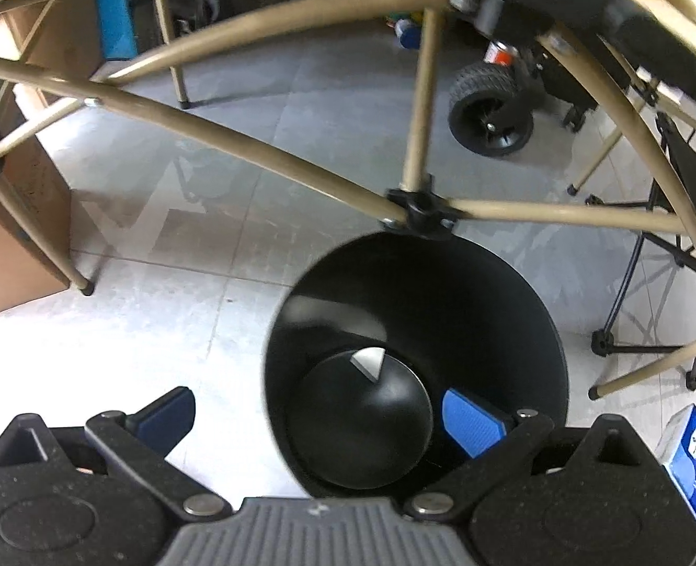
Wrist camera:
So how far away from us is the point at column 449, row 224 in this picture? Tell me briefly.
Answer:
The point at column 449, row 224 has a depth from the camera of 0.245 m.
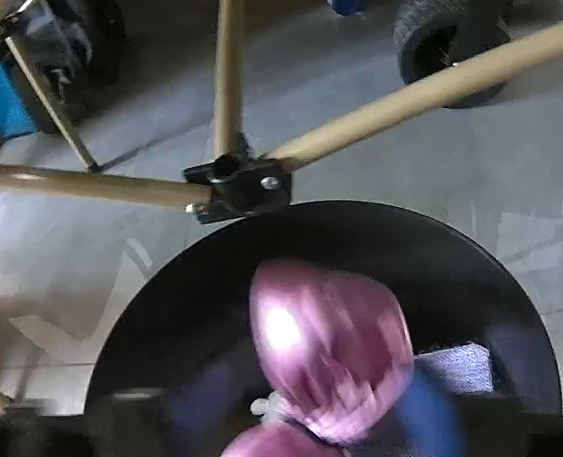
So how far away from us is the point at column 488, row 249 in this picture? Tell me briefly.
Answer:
The point at column 488, row 249 has a depth from the camera of 0.550 m.
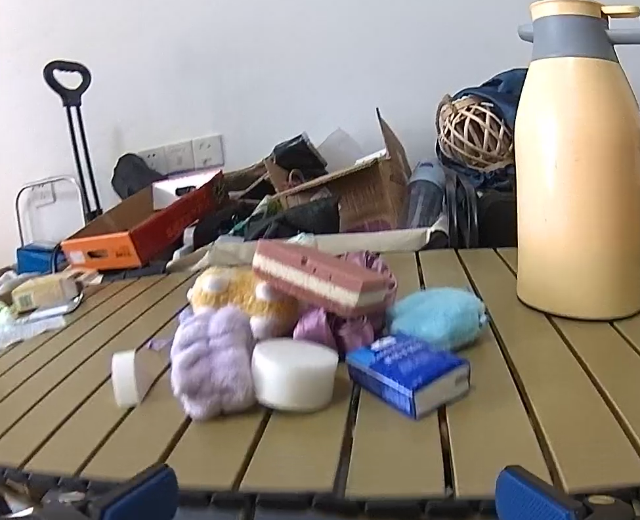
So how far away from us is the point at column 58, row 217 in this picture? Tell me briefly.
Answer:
The point at column 58, row 217 has a depth from the camera of 1.437 m.
